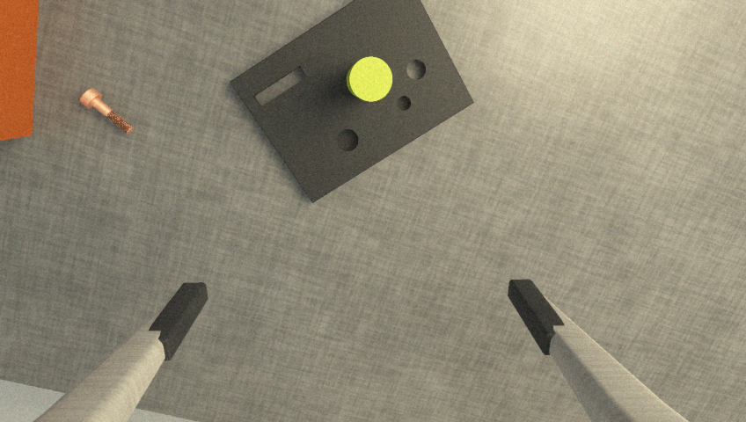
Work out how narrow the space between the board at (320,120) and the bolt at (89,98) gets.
approx. 7cm
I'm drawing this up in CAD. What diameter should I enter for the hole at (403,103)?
approx. 1cm
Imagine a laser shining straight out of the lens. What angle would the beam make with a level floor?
approx. 74 deg
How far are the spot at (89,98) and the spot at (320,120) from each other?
approx. 13cm
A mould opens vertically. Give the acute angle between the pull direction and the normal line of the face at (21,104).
approx. 90 deg
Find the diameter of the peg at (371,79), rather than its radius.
approx. 2cm
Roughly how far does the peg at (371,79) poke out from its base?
approx. 5cm
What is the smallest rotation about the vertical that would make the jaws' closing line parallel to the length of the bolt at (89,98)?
approx. 44 deg
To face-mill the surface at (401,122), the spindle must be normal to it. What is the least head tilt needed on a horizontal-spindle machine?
approx. 90 deg
